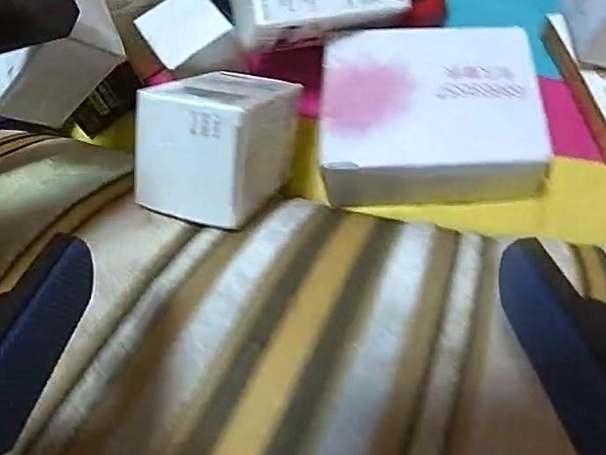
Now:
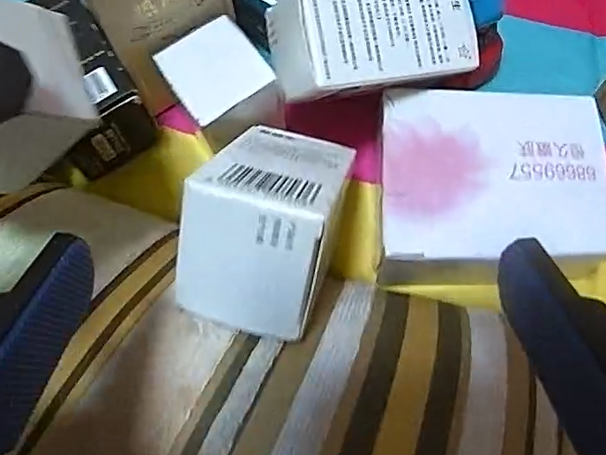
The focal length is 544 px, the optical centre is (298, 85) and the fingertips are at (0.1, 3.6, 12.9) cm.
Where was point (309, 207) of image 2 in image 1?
[232, 104]
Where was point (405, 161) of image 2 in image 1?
[342, 89]
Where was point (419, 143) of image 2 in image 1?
[355, 73]
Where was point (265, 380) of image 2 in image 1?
[203, 258]
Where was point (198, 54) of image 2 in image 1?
[167, 13]
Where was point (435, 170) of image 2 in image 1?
[368, 94]
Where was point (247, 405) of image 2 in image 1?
[183, 274]
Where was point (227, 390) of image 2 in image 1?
[167, 263]
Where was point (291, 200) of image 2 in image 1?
[219, 101]
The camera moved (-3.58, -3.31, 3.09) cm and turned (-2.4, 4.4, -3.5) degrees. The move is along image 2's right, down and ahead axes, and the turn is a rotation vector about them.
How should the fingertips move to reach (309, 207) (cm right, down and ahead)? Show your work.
Same point in image 1: (232, 104)
Lens distortion: small
Corrected for the turn = (232, 104) rotated by (2.4, -4.4, 3.5) degrees = (189, 76)
Shift in y = 76 - 207 = -131 px
Pixels from centre = 76 - 85 = -9 px
Depth = (focal length * move down - pixels from centre * move ahead) / shift = (544 * (-3.31) - (-9) * 3.09) / (-131) = (-1800.64 - (-27.81)) / (-131) = -1772.83 / (-131) = 13.5 cm
Right of the camera = (x - centre x) * depth / focal length = (309 - 298) * 13.5 / 544 = 0.3 cm
Down from the camera = (y - centre y) * depth / focal length = (207 - 85) * 13.5 / 544 = 3.0 cm
Offset = (right, down, depth) - fingertips = (0.3, 3.0, 13.5) - (0.1, 3.6, 12.9) = (0.2, -0.6, 0.6) cm
Between the fingers? maybe
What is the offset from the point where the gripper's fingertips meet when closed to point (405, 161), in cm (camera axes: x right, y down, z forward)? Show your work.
Same point in image 1: (342, 89)
Lens distortion: small
Corrected for the turn = (342, 89) rotated by (2.4, -4.4, 3.5) degrees = (301, 68)
Shift in x = 301 - 405 = -104 px
Pixels from centre = 301 - 298 = 3 px
Depth = (focal length * move right - pixels from centre * move ahead) / shift = (544 * (-3.58) - 3 * 3.09) / (-104) = (-1947.52 - 9.27) / (-104) = -1956.79 / (-104) = 18.8 cm
Right of the camera = (x - centre x) * depth / focal length = (405 - 298) * 18.8 / 544 = 3.7 cm
Down from the camera = (y - centre y) * depth / focal length = (161 - 85) * 18.8 / 544 = 2.6 cm
Offset = (right, down, depth) - fingertips = (3.7, 2.6, 18.8) - (0.1, 3.6, 12.9) = (3.6, -1.0, 5.9) cm
Between the fingers? no
